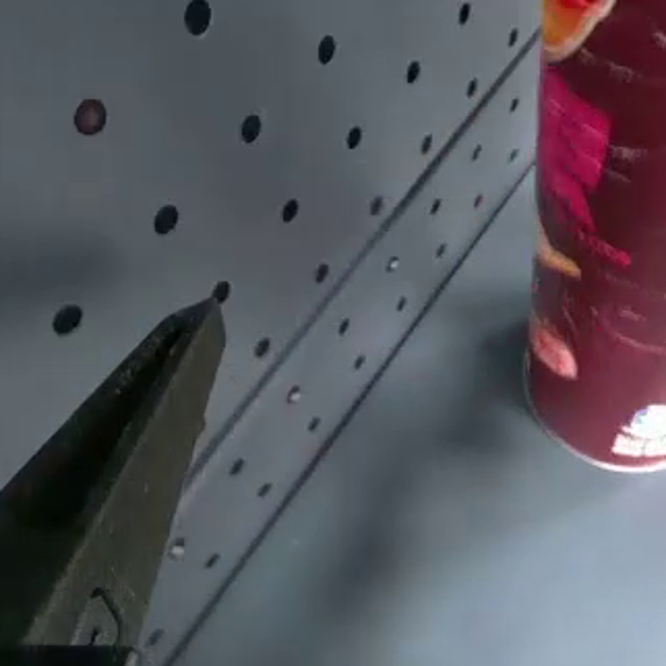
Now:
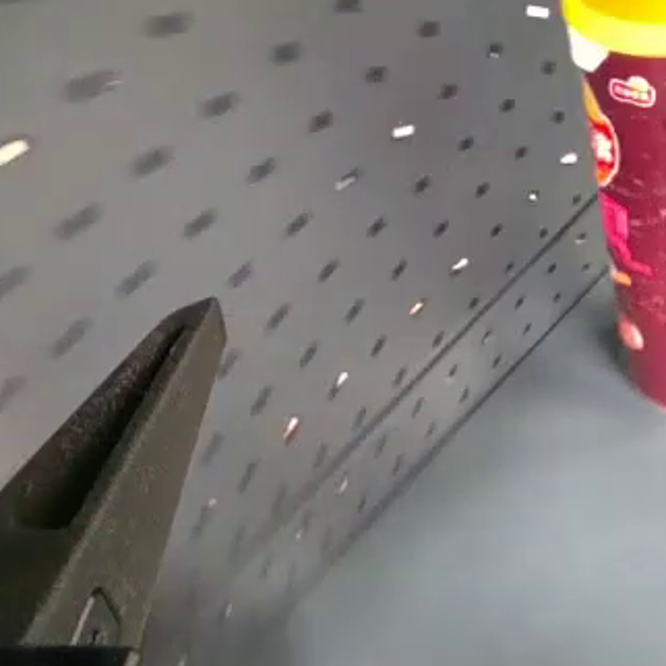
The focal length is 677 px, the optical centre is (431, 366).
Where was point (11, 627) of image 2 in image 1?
on the gripper
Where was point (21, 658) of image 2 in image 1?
on the gripper
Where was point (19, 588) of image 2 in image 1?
on the gripper
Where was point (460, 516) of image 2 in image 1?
[346, 643]
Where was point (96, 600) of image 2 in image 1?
on the gripper
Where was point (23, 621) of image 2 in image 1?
on the gripper
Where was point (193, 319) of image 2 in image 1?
on the gripper
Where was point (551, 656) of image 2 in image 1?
out of view
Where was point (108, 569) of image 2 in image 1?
on the gripper
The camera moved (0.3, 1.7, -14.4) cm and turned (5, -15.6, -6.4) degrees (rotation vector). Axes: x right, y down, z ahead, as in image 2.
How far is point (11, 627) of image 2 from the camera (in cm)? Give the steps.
Same point in image 1: it moves with the camera, so can't triangulate
Depth by eye ~ 6.5 cm
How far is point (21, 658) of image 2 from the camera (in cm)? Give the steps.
Same point in image 1: it moves with the camera, so can't triangulate
Depth by eye ~ 6.3 cm
